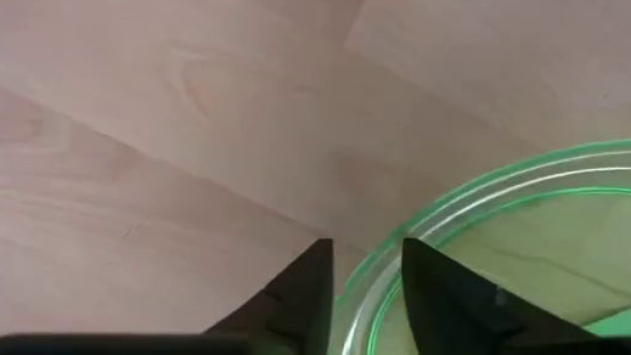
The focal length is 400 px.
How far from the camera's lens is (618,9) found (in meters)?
0.09

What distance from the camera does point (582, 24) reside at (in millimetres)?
95

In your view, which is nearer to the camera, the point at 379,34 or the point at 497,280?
the point at 379,34

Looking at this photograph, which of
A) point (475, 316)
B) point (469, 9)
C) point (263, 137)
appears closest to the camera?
point (475, 316)

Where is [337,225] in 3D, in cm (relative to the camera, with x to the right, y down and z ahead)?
(0.7, 1.6, 12.7)

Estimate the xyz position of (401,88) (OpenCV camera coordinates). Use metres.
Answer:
(0.024, -0.024, 0.107)

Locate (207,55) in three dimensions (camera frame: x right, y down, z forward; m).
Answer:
(-0.029, -0.033, 0.106)

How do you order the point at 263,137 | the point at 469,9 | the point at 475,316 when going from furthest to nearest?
the point at 263,137 → the point at 469,9 → the point at 475,316

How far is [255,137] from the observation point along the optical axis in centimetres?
11.7

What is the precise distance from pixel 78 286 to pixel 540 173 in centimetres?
16.1

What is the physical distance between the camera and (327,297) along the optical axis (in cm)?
8.5

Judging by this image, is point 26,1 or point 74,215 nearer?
point 26,1

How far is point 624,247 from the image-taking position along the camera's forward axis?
0.395ft

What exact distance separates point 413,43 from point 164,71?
0.220ft

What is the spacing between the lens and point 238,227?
5.13 inches

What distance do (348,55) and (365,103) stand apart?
14 mm

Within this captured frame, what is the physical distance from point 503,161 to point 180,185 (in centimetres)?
9.7

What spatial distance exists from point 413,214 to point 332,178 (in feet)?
0.09

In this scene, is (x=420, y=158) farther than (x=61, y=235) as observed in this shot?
No

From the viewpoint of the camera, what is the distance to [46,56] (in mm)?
110

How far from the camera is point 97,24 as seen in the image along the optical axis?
0.347 ft

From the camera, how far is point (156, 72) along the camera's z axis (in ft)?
0.36
